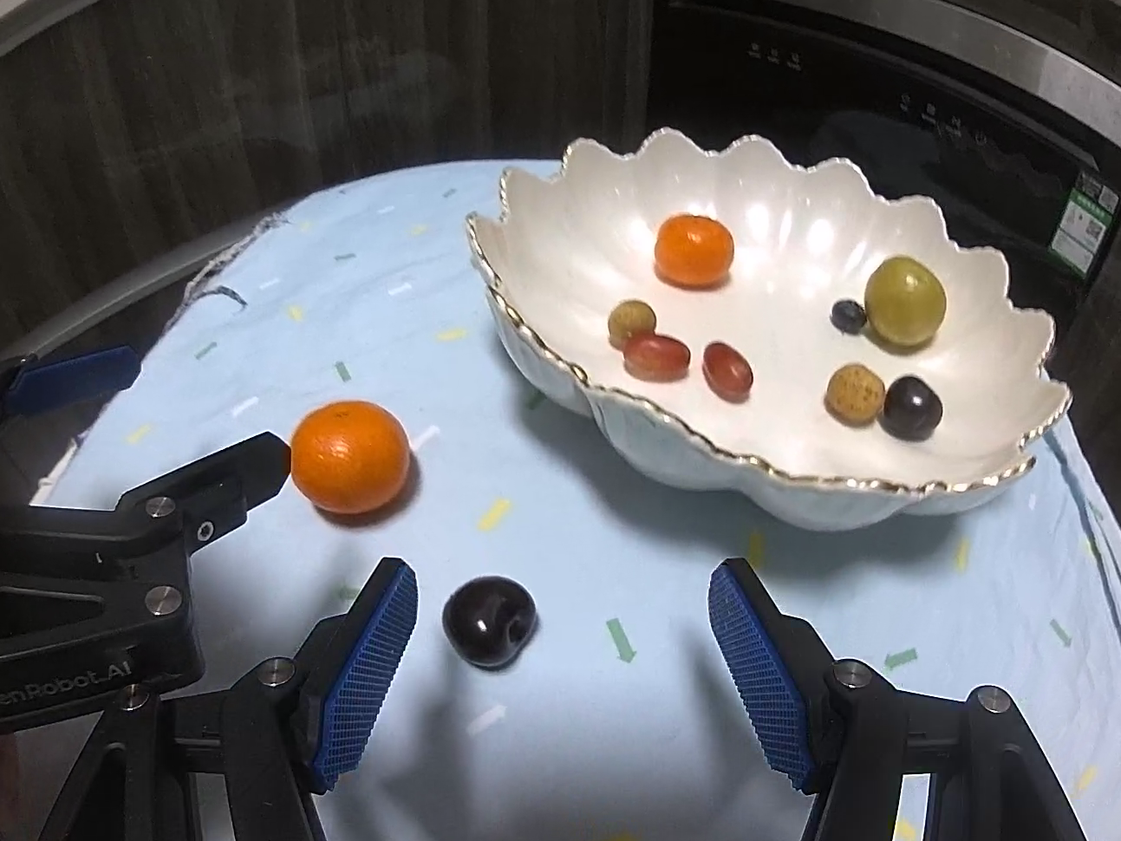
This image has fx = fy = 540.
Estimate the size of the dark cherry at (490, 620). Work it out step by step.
Physical size ≈ 2.7 cm
Edges: (458, 588), (521, 651)
Apparent size = √((521 − 458)² + (651 − 588)²) = 89 px
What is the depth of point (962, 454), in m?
0.178
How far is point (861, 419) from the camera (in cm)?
20.9
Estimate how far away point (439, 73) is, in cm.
50.6
